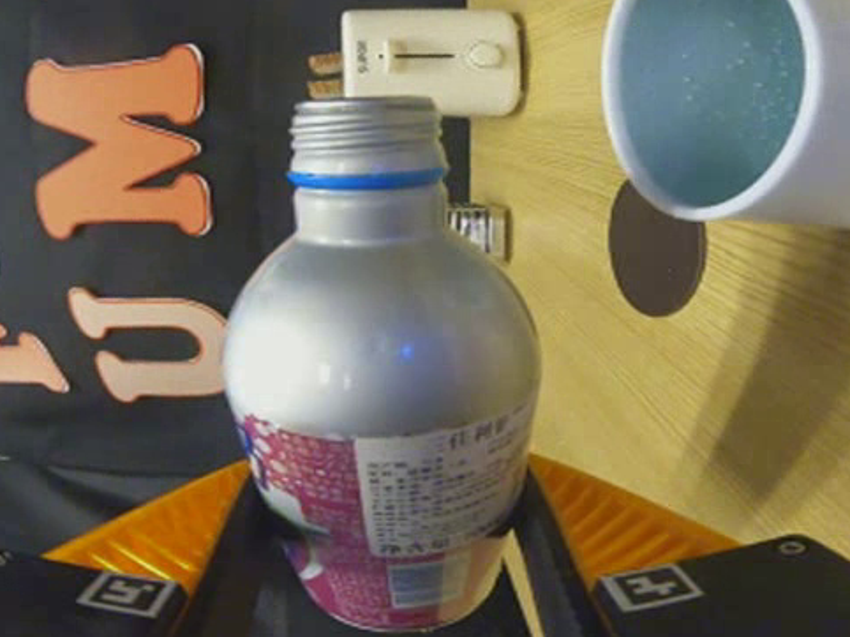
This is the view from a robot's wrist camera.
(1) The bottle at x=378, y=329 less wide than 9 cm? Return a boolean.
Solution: true
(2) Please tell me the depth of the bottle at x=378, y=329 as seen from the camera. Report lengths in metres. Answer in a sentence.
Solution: In camera coordinates, the bottle at x=378, y=329 has a depth of 0.097 m.
